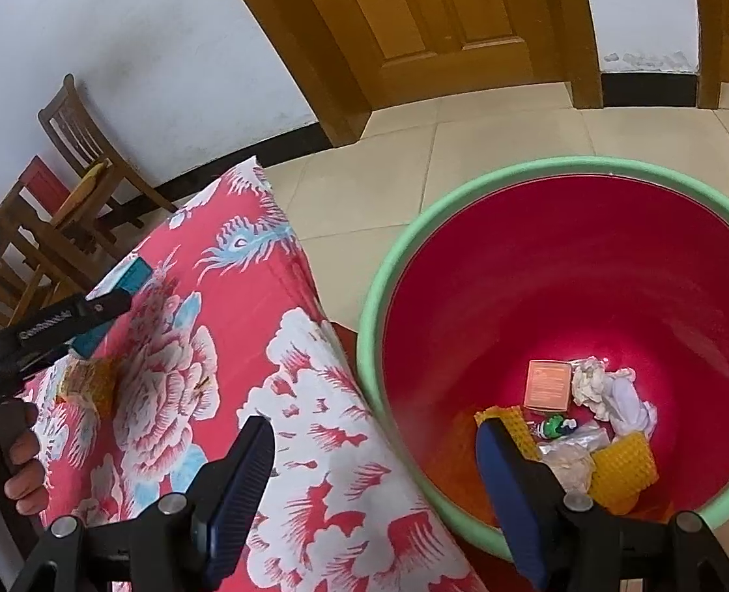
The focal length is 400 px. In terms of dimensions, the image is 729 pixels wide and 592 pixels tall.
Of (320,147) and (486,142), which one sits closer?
(486,142)

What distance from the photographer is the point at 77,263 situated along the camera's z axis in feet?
4.028

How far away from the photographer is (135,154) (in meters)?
1.670

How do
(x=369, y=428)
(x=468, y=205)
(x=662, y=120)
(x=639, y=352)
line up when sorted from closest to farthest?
(x=369, y=428), (x=468, y=205), (x=639, y=352), (x=662, y=120)

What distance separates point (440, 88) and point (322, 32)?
0.488 meters

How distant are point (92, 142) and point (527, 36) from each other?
6.147ft

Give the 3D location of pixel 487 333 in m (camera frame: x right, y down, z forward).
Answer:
(0.107, 0.032, 0.337)

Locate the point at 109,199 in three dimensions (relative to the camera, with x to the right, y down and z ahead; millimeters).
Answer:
(-1392, -547, 1829)

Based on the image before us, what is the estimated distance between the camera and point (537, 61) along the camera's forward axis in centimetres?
115.1

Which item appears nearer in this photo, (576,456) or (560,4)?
(576,456)

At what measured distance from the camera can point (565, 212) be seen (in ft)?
0.846

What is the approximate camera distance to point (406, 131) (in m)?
1.344

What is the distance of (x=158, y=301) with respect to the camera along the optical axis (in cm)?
31.1

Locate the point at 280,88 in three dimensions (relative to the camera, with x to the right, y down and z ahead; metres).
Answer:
(-0.310, -0.762, 1.308)

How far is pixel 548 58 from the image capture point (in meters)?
1.128

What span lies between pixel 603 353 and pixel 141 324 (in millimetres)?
450

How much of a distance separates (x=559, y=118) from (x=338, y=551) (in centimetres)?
131.1

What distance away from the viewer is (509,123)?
3.767ft

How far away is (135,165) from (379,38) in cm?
133.3

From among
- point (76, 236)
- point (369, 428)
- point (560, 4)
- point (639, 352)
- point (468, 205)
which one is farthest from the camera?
point (76, 236)

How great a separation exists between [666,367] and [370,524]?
0.324 m

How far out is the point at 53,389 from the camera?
0.330 metres

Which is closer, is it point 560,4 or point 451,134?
point 560,4
